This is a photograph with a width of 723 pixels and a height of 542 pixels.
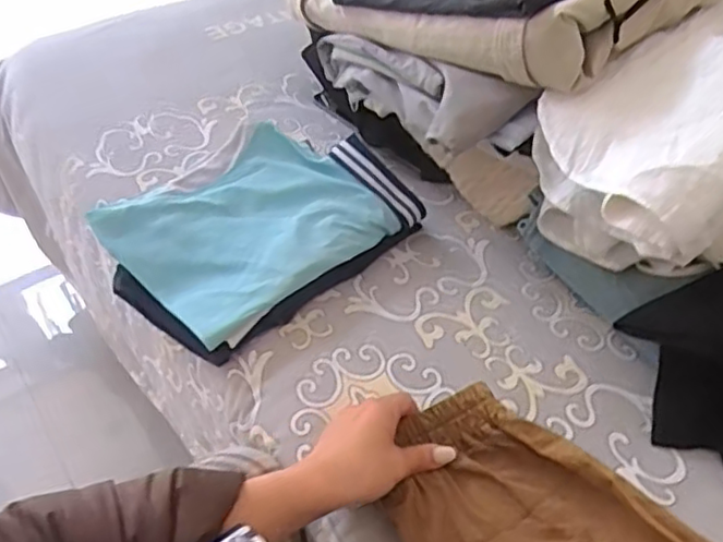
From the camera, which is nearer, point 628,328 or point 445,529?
point 445,529

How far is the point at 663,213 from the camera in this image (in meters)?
0.546

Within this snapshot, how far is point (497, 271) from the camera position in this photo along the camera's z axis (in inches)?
30.05

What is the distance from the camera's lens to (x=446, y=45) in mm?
731

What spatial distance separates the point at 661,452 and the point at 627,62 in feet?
1.197

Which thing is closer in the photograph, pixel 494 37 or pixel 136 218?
pixel 494 37

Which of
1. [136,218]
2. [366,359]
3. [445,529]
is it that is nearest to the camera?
[445,529]

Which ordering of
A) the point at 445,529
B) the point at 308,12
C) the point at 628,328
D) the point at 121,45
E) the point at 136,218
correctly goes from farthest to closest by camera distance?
the point at 121,45
the point at 308,12
the point at 136,218
the point at 628,328
the point at 445,529

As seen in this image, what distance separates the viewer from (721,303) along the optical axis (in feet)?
1.961

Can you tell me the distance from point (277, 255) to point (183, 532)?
354 millimetres

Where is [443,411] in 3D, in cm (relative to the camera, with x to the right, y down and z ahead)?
(7.0, 11.9, 59.8)

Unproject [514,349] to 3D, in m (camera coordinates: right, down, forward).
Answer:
(0.150, 0.077, 0.688)

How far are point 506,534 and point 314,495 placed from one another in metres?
0.154

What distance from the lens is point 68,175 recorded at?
94.9cm

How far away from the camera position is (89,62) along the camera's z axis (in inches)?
43.14

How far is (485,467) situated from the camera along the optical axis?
0.578 m

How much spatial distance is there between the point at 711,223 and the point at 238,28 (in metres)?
0.889

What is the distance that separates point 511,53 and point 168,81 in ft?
2.019

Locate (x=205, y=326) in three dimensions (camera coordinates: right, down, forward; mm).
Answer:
(-152, 54, 698)

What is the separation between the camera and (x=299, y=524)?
1.641 ft

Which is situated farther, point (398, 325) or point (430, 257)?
point (430, 257)

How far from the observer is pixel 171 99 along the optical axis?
109.3 centimetres

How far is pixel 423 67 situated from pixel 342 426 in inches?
15.94
